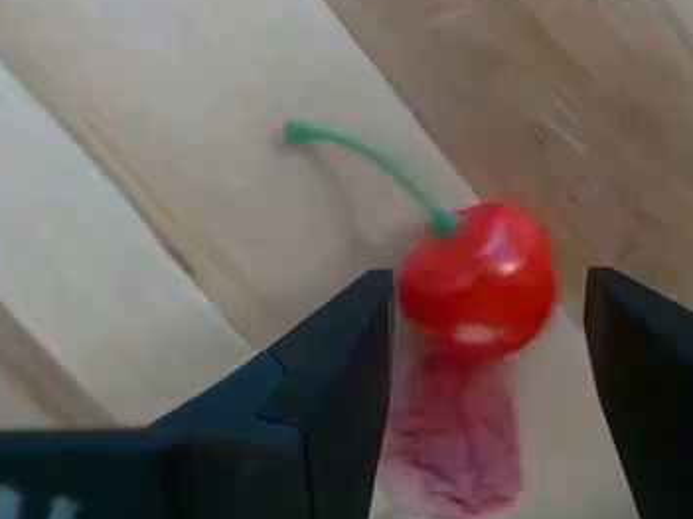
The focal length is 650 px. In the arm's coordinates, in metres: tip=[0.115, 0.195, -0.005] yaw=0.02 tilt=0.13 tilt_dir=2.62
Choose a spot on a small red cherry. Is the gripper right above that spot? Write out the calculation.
Small red cherry: at (476, 281)
Going straight down, the gripper lands at: (498, 294)
Error right in the image ≈ -0.004 m
Error up in the image ≈ 0.004 m
Image right, in the arm's axes = (cos(yaw), sin(yaw)) = (cos(0.02), sin(0.02)) = (1.000, 0.020)
Image up, in the arm's axes = (-sin(yaw), cos(yaw)) = (-0.020, 1.000)
Move = error right * image right + error up * image up = -0.004 * (1.000, 0.020) + 0.004 * (-0.020, 1.000) = (-0.004, 0.004) m
Goal = tip + move = (0.115, 0.195) + (-0.004, 0.004) = (0.111, 0.199) m
Length of the move = sqrt((-0.004)^2 + 0.004^2) = 0.006 m
Lined up (within 0.02 m)? 0.006 < 0.02, so yes
